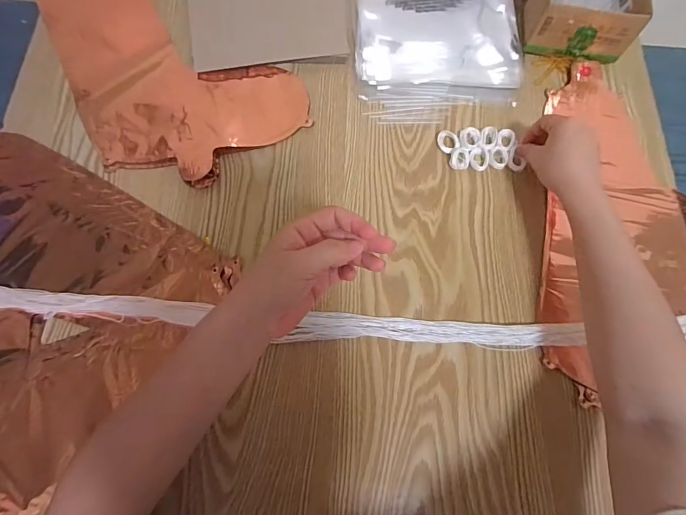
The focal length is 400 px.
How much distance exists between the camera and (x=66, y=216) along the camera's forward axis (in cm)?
44.8

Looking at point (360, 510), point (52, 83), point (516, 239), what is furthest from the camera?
point (52, 83)

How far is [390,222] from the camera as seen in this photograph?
451mm

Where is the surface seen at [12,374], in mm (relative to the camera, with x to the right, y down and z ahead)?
(-320, 113, 405)

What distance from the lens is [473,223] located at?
17.83 inches

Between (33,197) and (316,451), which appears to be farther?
(33,197)

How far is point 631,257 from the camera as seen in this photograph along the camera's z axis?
0.34 metres

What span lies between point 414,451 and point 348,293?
0.17 metres

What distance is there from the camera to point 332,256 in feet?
0.94

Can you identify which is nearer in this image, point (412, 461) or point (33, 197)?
point (412, 461)

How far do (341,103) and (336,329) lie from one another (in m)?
0.28

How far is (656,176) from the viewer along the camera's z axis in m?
0.47

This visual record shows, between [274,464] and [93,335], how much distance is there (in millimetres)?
220

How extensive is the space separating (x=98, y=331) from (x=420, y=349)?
1.058ft

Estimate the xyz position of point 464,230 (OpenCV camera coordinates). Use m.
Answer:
(0.138, -0.031, 0.450)

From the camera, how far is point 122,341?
1.347 ft

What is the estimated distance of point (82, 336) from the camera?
0.41 metres

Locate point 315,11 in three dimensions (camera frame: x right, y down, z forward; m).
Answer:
(-0.036, -0.327, 0.537)

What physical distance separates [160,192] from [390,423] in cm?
35.3

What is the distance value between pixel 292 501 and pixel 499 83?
1.722 feet

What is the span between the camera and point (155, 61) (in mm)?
521

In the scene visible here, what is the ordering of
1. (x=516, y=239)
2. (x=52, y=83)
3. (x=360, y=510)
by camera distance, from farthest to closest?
1. (x=52, y=83)
2. (x=516, y=239)
3. (x=360, y=510)
